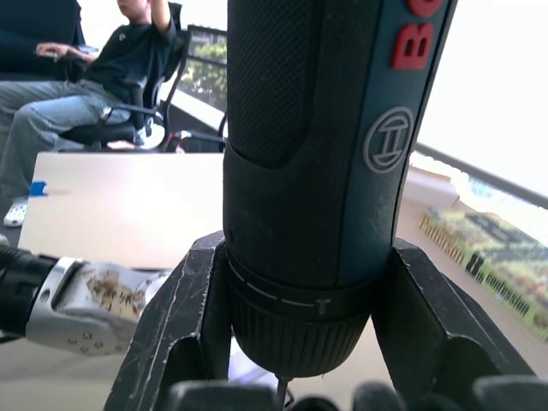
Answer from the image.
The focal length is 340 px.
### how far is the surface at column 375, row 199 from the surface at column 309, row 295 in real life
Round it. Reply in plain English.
Straight-line distance, the surface at column 309, row 295 to the surface at column 375, row 199: 2 cm.

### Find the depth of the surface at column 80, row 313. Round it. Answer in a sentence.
The surface at column 80, row 313 lies at roughly 22 cm from the camera.

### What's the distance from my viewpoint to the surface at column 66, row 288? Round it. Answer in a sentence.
The camera sees the surface at column 66, row 288 at a depth of 23 cm.

